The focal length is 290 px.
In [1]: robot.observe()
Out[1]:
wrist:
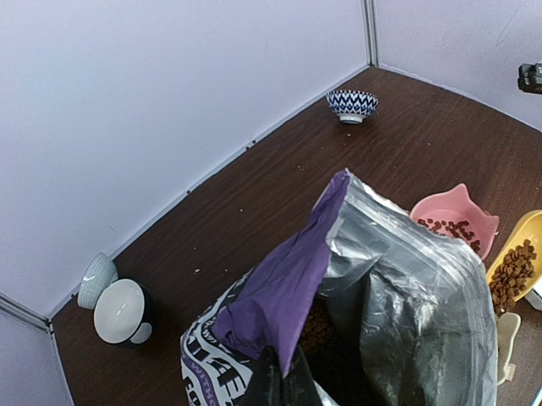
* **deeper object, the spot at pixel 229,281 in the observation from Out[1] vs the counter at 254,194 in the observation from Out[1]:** the counter at 254,194 in the observation from Out[1]
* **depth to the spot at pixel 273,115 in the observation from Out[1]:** 0.680 m
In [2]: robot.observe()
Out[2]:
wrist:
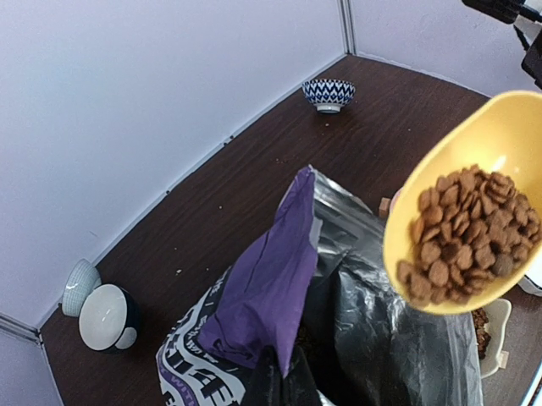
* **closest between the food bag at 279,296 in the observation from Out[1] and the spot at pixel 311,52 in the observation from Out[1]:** the food bag at 279,296 in the observation from Out[1]
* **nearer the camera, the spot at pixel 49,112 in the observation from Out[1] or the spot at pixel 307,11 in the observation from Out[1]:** the spot at pixel 49,112 in the observation from Out[1]
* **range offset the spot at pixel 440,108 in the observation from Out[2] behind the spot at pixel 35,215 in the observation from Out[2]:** 0.134 m
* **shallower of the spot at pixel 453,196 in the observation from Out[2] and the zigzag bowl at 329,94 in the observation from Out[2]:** the spot at pixel 453,196 in the observation from Out[2]
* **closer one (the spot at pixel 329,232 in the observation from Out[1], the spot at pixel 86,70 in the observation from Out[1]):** the spot at pixel 329,232 in the observation from Out[1]
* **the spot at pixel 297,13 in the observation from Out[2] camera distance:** 0.603 m
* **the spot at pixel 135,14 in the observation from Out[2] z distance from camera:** 0.373 m
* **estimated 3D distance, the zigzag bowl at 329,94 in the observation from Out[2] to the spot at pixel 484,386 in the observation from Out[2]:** 0.554 m
